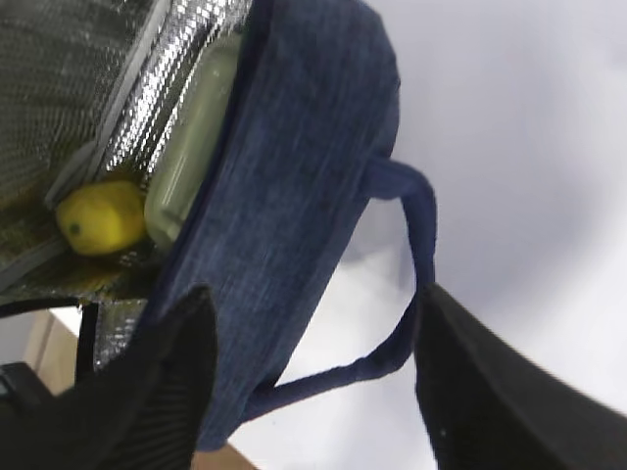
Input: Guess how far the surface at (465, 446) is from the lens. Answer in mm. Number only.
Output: 84
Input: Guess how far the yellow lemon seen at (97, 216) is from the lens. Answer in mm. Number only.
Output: 284
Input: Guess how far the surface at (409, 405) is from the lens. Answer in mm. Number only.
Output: 280
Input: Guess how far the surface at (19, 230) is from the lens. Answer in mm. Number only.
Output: 274
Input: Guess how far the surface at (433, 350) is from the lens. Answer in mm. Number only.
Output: 100
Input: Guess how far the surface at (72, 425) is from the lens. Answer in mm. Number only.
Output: 65
